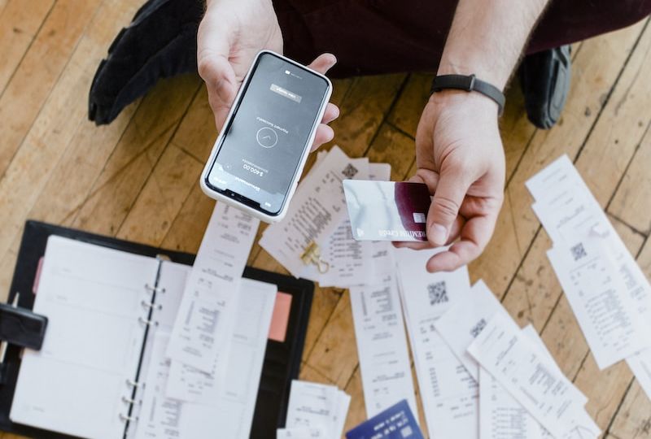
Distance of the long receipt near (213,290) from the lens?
102.4 cm

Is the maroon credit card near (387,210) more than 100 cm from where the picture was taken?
nope

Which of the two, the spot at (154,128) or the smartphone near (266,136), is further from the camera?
the spot at (154,128)

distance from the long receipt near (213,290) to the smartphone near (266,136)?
28.4 cm

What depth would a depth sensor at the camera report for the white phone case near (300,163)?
80.2 cm

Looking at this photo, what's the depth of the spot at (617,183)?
108.5 cm

